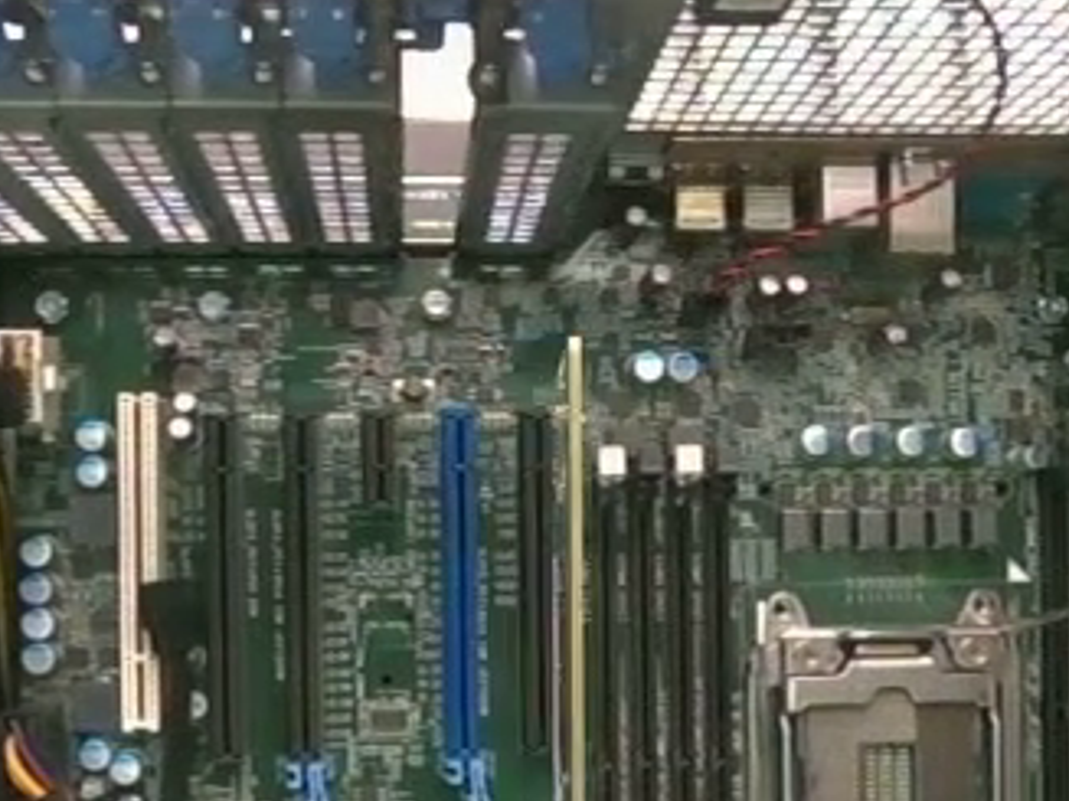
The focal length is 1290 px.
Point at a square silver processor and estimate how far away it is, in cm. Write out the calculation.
Position in the image: (881, 730)
Endpoints: (749, 784), (1020, 776)
Size in the image = sqrt((1020 - 749)^2 + (784 - 776)^2) = 271 px
True size: about 7.6 cm
Depth = focal length * true size / size in the image = 1290 * 7.6 / 271 = 36.2 cm
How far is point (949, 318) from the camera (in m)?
0.355
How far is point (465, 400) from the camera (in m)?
0.346
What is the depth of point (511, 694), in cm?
34.6
